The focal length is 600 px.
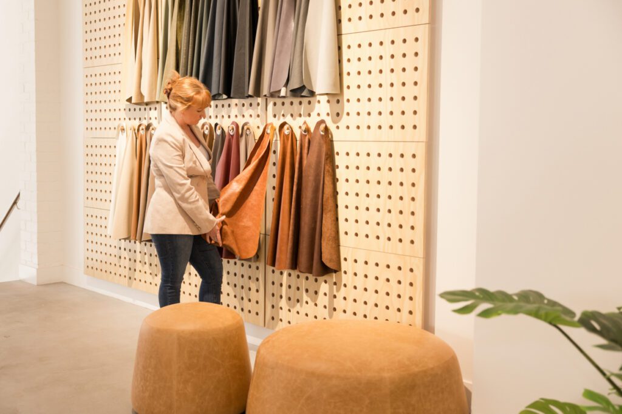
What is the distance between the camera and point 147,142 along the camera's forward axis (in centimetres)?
462

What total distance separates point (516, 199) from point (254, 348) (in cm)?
226

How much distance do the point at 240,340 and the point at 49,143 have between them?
3.80m

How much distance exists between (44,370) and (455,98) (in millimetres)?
2755

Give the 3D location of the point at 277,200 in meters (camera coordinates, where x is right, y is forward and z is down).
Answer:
(-0.20, 3.64, -0.04)

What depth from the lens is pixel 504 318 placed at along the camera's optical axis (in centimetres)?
230

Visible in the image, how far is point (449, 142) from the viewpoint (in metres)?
2.98

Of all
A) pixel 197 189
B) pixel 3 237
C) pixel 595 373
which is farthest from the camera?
pixel 3 237

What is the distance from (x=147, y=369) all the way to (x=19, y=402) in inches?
35.0

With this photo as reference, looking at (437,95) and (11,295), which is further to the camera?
(11,295)

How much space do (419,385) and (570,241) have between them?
74 centimetres

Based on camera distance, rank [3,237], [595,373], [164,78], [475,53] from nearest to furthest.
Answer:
[595,373]
[475,53]
[164,78]
[3,237]

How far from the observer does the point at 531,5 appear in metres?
2.18

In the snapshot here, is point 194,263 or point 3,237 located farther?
point 3,237

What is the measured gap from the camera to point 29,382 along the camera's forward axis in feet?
10.9

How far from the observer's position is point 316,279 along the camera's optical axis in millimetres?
3582

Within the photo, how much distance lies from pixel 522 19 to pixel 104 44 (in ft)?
12.7

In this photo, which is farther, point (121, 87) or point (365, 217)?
point (121, 87)

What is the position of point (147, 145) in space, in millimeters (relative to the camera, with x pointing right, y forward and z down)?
(-1252, 4621, -469)

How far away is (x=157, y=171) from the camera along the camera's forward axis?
346 cm

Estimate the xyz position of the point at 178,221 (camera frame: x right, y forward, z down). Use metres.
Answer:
(-0.75, 3.42, 0.08)

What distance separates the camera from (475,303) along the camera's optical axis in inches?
50.3

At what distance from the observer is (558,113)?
2.15 m
